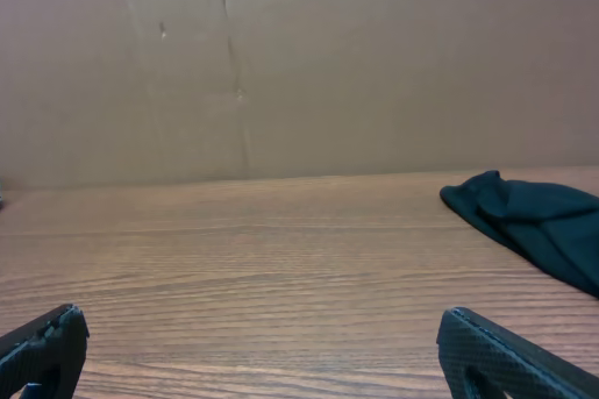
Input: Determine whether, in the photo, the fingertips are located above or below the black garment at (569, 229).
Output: below
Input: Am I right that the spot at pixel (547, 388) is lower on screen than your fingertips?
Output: yes
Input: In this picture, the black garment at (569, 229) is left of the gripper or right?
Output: right
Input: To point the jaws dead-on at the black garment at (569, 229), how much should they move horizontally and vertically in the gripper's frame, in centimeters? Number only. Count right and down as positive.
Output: [30.2, 11.9]
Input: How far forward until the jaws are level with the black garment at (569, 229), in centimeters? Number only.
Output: 24.9
